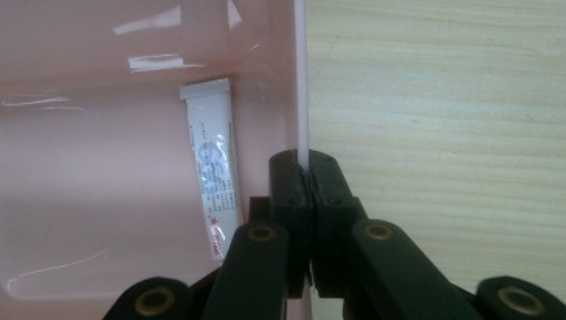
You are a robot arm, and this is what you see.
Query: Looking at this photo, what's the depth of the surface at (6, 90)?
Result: 8.4 inches
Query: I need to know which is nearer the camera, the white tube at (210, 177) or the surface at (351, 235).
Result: the surface at (351, 235)
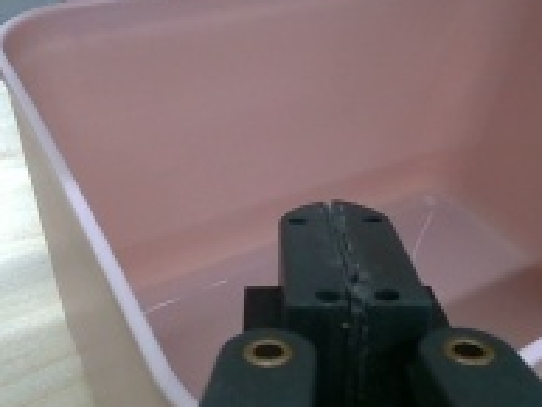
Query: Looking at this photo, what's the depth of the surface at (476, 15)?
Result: 10.4 inches
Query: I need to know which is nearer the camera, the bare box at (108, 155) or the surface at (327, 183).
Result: the bare box at (108, 155)
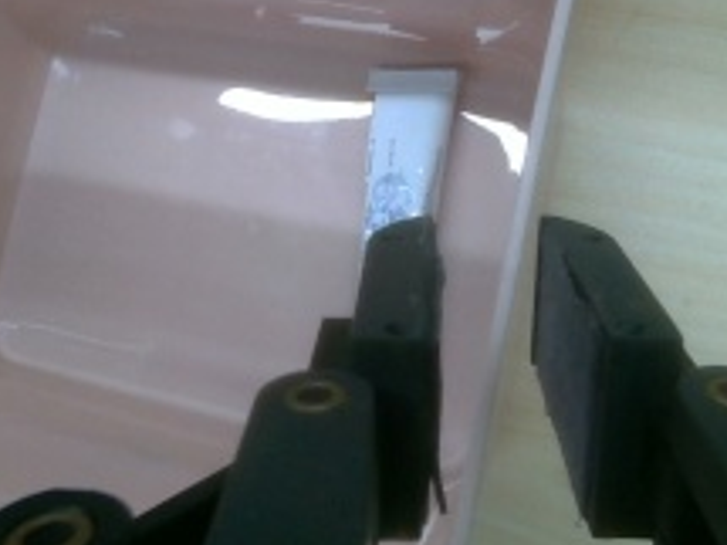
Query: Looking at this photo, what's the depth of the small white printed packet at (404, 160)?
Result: 9.7 inches
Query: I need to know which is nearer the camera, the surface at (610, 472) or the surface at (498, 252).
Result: the surface at (610, 472)
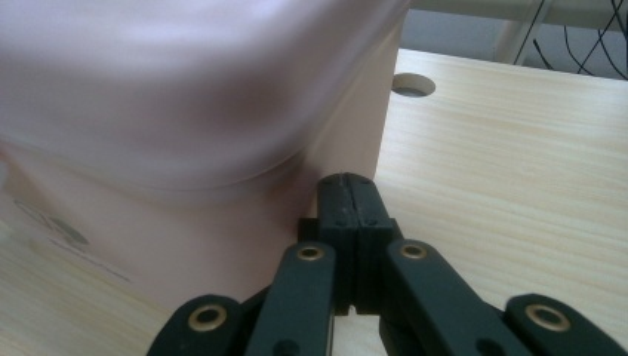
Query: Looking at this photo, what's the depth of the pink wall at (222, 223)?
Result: 3.3 inches
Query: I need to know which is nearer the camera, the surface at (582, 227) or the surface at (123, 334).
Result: the surface at (123, 334)
